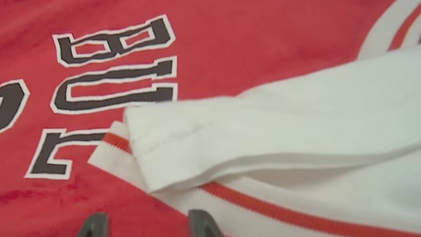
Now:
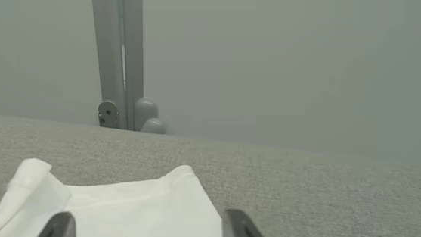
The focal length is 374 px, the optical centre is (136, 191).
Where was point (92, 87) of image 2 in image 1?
out of view
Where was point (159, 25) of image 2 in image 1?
out of view
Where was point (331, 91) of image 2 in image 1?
out of view
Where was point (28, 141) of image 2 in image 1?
out of view
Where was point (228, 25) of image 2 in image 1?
out of view
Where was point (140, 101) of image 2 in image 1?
out of view
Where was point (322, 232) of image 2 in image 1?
out of view
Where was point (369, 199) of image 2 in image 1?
out of view
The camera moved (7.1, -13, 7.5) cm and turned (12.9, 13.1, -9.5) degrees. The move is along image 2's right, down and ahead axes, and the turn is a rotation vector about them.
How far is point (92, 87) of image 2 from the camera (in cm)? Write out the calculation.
Match in image 1: out of view, so can't triangulate
Depth: about 62.2 cm
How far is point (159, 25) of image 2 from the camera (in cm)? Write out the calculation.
Match in image 1: out of view, so can't triangulate
Depth: about 54.2 cm
